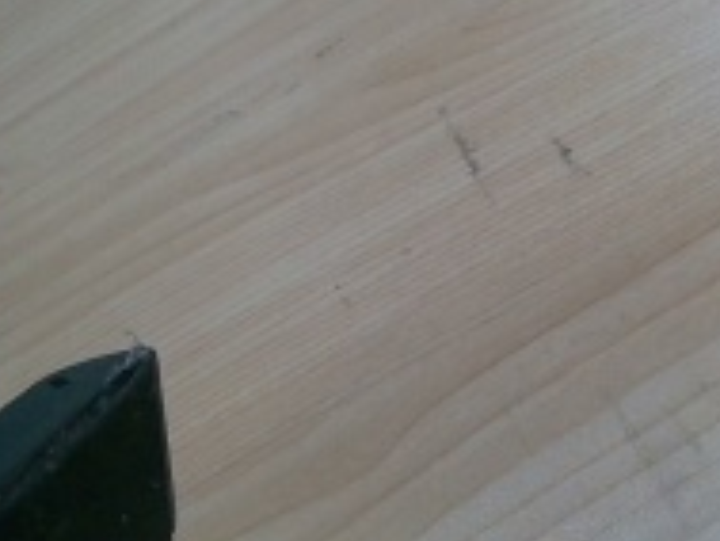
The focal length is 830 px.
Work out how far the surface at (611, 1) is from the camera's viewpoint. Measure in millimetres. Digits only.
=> 222
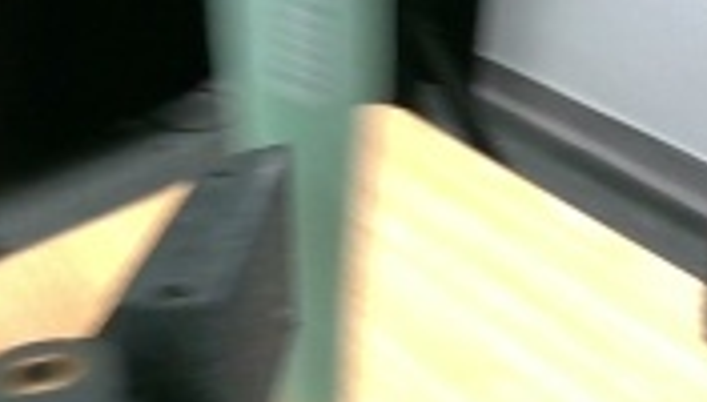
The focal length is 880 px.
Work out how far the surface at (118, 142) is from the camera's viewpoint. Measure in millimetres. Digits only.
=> 1838
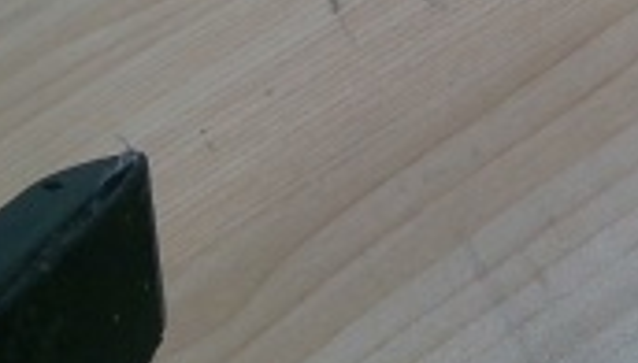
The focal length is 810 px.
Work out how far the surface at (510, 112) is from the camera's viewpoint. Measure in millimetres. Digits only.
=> 164
